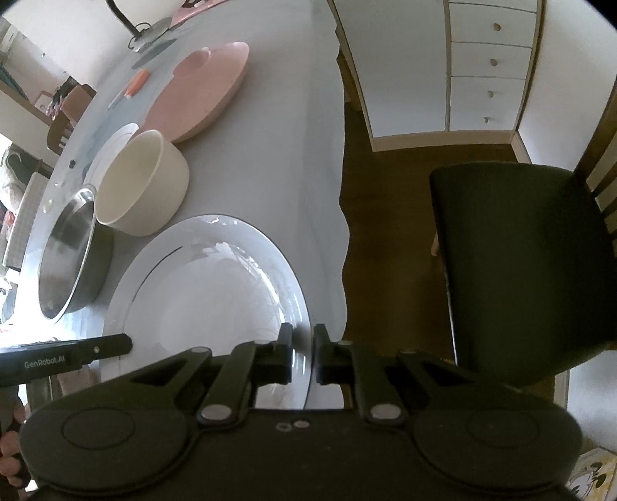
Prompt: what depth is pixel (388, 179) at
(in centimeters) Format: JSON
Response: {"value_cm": 104.2}

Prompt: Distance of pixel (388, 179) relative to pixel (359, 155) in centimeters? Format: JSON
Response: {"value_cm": 17.1}

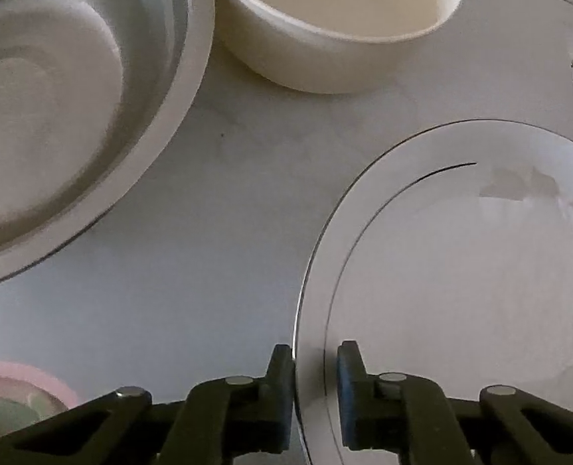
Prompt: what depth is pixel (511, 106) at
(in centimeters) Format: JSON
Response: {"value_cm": 24.6}

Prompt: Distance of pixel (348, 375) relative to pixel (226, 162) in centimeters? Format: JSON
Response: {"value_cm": 11.9}

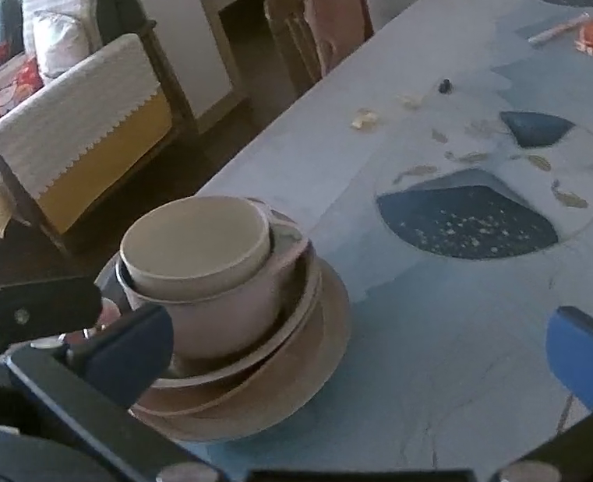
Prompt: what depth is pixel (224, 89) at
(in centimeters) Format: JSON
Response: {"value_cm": 269.9}

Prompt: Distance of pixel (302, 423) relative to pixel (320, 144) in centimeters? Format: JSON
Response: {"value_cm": 39.8}

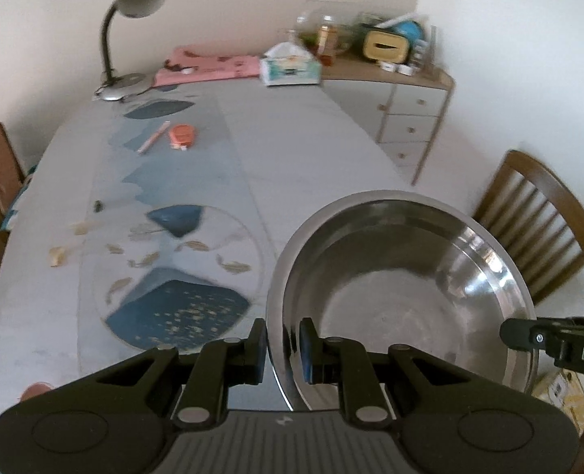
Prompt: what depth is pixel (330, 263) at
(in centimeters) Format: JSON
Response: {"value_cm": 19.1}

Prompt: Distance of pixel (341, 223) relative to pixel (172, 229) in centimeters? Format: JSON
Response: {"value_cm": 33.9}

